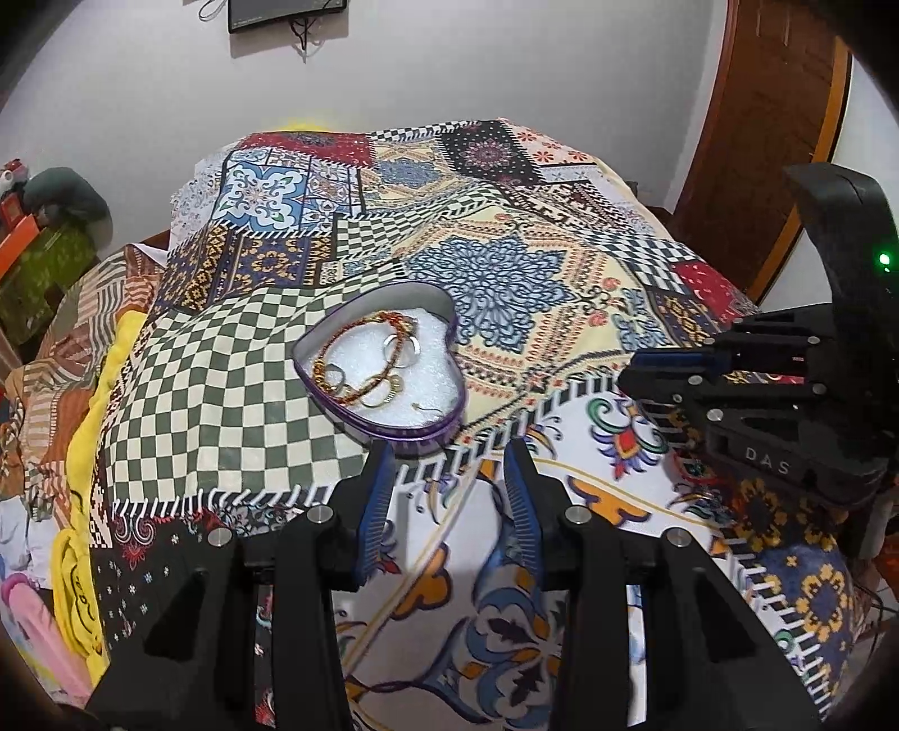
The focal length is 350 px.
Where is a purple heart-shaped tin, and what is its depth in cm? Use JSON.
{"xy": [416, 436], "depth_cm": 16.3}
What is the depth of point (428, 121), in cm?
111.0
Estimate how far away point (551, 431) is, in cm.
15.7
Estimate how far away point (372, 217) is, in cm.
41.7
